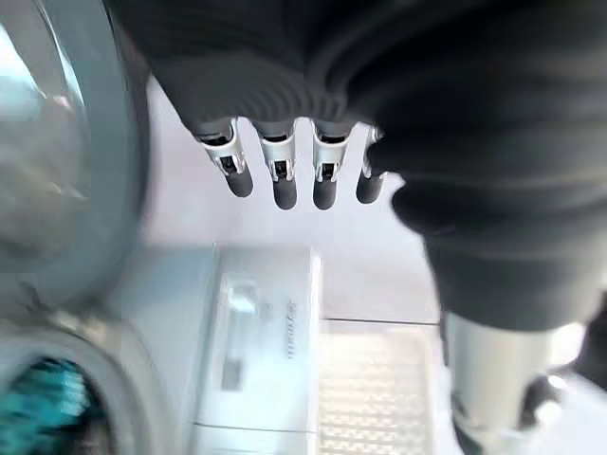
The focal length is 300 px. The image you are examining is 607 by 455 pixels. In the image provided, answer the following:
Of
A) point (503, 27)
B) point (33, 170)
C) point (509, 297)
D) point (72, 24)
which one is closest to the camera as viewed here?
point (503, 27)

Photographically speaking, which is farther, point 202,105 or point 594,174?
point 202,105

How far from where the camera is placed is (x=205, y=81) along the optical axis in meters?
0.074

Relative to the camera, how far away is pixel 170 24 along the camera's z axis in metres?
0.060

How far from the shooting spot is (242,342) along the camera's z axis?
0.348 meters

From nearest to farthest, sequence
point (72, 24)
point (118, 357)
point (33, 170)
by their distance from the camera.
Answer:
point (72, 24), point (33, 170), point (118, 357)

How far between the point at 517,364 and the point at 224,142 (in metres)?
0.130

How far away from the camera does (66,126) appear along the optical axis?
0.265 meters

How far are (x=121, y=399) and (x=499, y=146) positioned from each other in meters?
0.420

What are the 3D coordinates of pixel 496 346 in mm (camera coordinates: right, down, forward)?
(53, 29, 85)

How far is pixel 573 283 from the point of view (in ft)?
0.198

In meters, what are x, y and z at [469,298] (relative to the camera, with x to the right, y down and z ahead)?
(0.042, 0.014, 0.078)

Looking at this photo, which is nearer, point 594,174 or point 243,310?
point 594,174

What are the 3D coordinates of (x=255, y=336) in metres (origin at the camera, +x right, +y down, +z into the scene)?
(-0.064, 0.108, 0.350)

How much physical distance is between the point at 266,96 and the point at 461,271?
66 millimetres

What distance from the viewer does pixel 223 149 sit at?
0.421 feet

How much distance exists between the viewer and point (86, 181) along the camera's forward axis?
28.2cm

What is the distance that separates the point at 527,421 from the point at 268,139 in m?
0.150

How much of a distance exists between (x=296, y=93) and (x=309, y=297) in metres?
0.310

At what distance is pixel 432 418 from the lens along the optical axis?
0.383 metres

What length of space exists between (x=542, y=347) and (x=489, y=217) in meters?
0.046

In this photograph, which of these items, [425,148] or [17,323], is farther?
[17,323]

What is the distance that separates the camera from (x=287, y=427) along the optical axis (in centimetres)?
32.4
